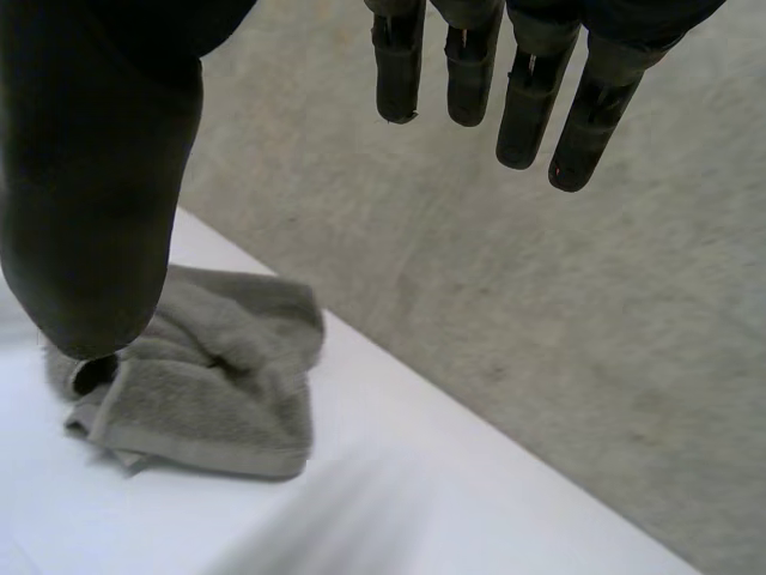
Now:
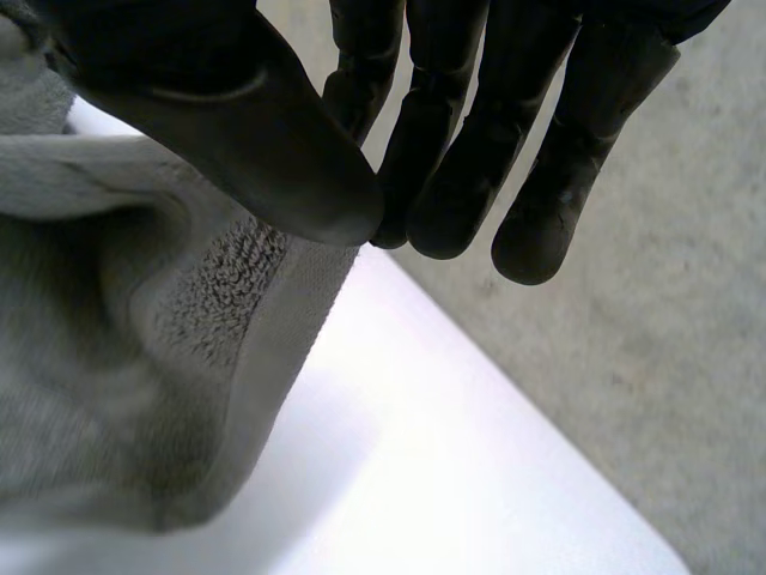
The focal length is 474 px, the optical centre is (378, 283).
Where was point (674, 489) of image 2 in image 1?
[724, 538]
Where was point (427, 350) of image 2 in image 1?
[452, 448]
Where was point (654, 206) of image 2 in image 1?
[625, 273]
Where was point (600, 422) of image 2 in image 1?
[632, 482]
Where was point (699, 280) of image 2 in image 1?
[685, 331]
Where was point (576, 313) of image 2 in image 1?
[582, 381]
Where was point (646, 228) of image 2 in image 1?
[624, 293]
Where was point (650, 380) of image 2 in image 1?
[668, 432]
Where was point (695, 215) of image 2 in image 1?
[664, 273]
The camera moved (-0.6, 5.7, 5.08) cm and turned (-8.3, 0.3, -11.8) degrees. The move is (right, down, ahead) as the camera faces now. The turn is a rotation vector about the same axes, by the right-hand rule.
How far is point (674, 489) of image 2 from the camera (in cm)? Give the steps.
Same point in image 1: (724, 538)
Lens distortion: small
Without the rotation = (724, 538) rotated by (8.3, -0.3, 11.8) degrees = (647, 513)
Disparity in x = 647 − 674 = -27 px
Pixels from centre = 647 − 378 = 269 px
Depth = (focal length × move right − pixels from centre × move ahead) / disparity = (474 × (-0.6) − 269 × 5.08) / (-27) = (-284.4 − 1366.52) / (-27) = -1650.92 / (-27) = 61.1 cm
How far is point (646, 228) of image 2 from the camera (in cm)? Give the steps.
Same point in image 1: (624, 293)
Lens distortion: small
Without the rotation = (624, 293) rotated by (8.3, -0.3, 11.8) degrees = (621, 275)
Disparity in y = 275 − 228 = 47 px
Pixels from centre = 275 − 283 = -8 px
Depth = (focal length × move down − pixels from centre × move ahead) / disparity = (474 × 5.7 − (-8) × 5.08) / 47 = (2701.8 − (-40.64)) / 47 = 2742.44 / 47 = 58.3 cm
